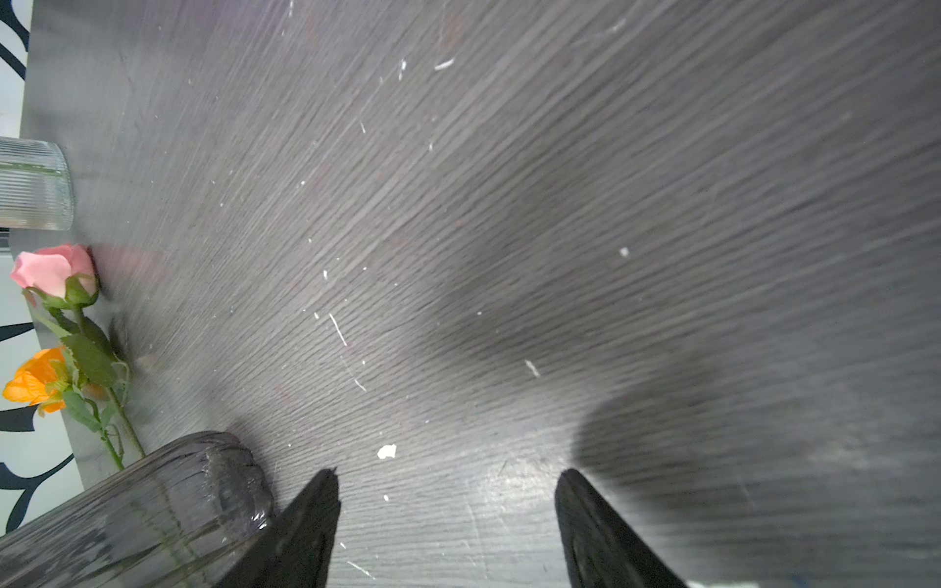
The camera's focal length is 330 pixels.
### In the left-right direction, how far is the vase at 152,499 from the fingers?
left 16.0 centimeters

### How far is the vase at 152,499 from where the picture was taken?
17.8 centimeters

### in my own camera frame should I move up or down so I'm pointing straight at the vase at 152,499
down

